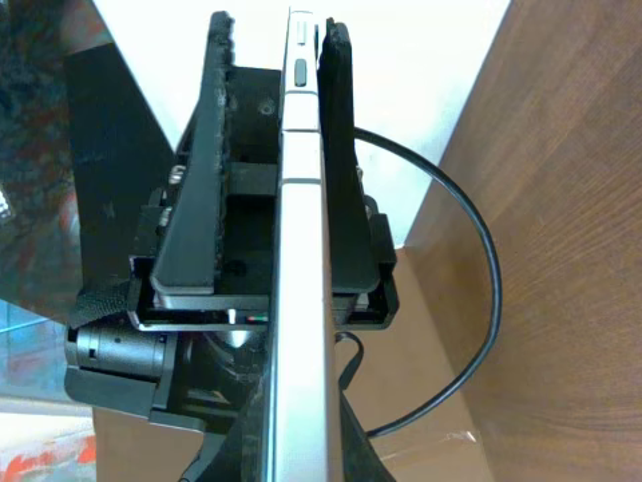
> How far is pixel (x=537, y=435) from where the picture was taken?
24.5 inches
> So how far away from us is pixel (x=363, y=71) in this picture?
18.7 inches
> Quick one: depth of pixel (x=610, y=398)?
17.8 inches
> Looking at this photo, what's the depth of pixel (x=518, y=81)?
18.2 inches
